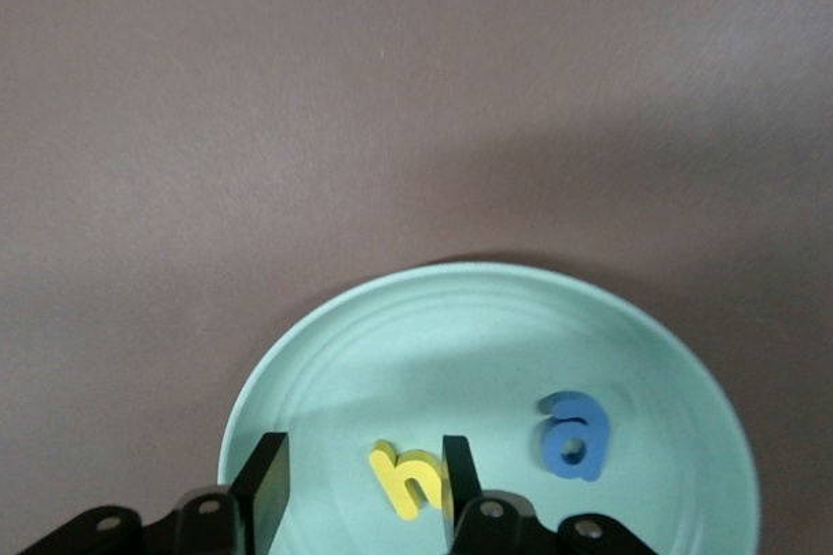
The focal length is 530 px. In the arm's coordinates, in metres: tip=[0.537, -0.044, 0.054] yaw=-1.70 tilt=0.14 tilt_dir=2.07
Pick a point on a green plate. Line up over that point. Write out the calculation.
Green plate: pixel (422, 355)
Spot straight below the gripper: (387, 406)
Gap right in the image ≈ 0.015 m
Gap up in the image ≈ 0.022 m
Image right, in the arm's axes = (cos(yaw), sin(yaw)) = (cos(-1.70), sin(-1.70)) = (-0.129, -0.992)
Image up, in the arm's axes = (-sin(yaw), cos(yaw)) = (0.992, -0.129)
Move = gap right × image right + gap up × image up = 0.015 × (-0.129, -0.992) + 0.022 × (0.992, -0.129) = (0.020, -0.018) m
Target = tip + move = (0.537, -0.044) + (0.020, -0.018) = (0.557, -0.062) m
Length of the move = √(0.020² + (-0.018)²) = 0.027 m
Lined up before the move (within 0.02 m)? 0.027 ≥ 0.02, so no
